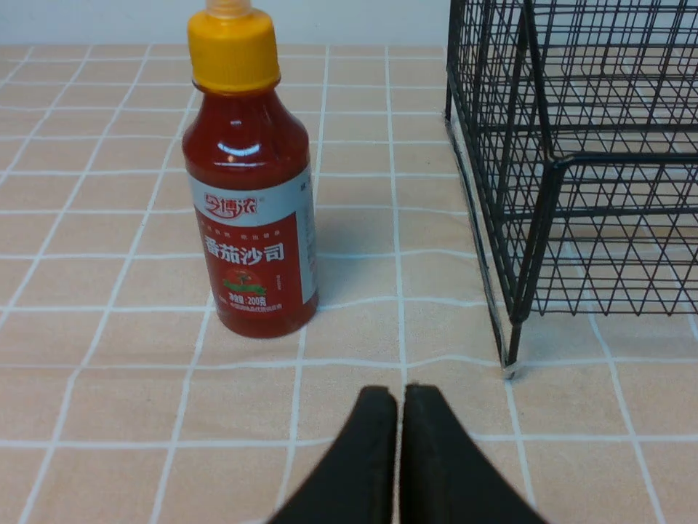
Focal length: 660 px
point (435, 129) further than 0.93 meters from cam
No.
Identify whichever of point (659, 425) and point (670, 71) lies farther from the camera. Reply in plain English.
Point (670, 71).
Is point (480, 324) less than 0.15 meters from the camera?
No.
